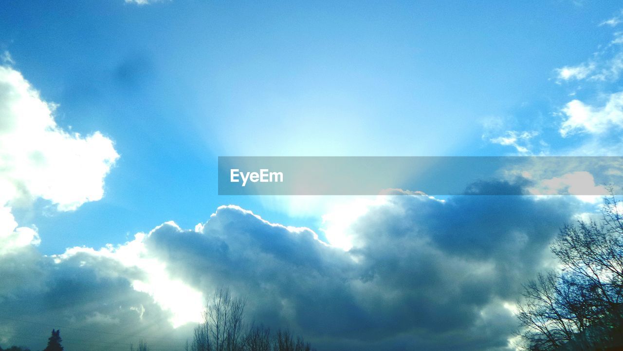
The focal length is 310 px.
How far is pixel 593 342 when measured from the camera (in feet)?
104

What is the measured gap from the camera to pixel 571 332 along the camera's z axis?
37406 mm

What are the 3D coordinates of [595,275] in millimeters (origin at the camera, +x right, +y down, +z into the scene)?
(26628, 9316, 29328)

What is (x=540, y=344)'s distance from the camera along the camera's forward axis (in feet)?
125

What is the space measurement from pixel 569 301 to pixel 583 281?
132 inches

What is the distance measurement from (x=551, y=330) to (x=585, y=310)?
13.8 meters

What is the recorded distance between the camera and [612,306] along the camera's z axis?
27.2m

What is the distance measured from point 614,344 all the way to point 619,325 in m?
2.38

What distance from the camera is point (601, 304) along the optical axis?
27.5 m

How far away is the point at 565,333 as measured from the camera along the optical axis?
38156 mm

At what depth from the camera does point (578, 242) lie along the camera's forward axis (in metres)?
29.7

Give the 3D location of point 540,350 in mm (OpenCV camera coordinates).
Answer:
(27831, 21220, 38000)

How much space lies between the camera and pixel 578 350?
115 feet

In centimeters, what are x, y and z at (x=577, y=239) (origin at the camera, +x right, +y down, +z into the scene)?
(2525, 604, 2980)

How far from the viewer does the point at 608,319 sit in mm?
28391
